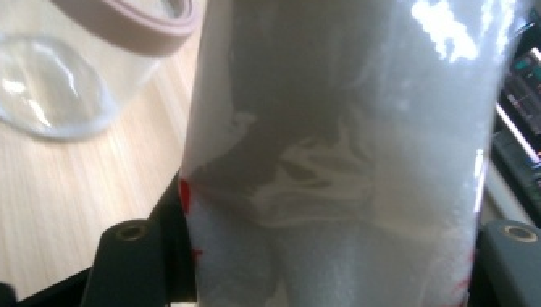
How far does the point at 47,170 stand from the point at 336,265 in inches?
6.59

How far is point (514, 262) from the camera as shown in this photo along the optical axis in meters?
0.062

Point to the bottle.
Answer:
(330, 136)

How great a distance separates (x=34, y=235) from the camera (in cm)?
15.6

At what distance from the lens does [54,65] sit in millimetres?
154

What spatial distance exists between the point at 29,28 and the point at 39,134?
0.061m

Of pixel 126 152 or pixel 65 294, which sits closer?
pixel 65 294

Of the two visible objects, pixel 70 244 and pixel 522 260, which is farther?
pixel 70 244

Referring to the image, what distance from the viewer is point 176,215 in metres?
0.078

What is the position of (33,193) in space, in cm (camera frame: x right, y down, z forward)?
(-11.2, 1.9, 16.5)

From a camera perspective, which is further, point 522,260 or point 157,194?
point 157,194

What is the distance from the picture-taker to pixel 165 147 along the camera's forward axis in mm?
244

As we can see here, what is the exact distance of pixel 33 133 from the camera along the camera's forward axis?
0.179 metres

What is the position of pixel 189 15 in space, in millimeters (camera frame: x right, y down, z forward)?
(-39, -67, 168)

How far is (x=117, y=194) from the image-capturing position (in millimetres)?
198

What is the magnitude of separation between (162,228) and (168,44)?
0.354 ft

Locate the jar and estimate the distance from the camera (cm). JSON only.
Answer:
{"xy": [65, 41], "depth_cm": 14.4}

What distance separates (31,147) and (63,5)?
80 mm

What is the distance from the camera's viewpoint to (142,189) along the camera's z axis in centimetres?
21.3
